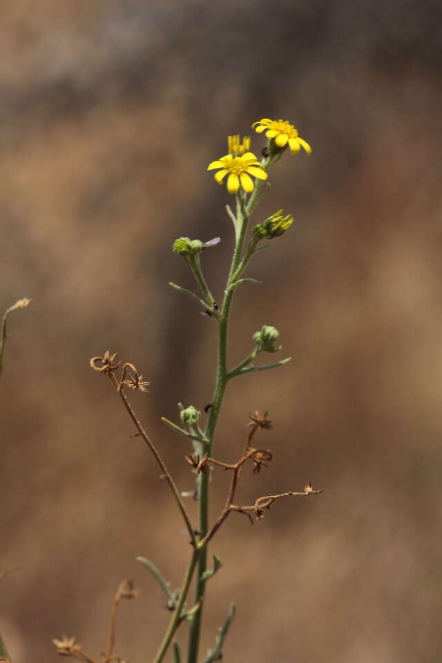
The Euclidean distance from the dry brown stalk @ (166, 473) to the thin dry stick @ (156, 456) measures 5 mm.
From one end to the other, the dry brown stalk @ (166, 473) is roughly 55 mm.
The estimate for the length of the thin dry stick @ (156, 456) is 50 mm.
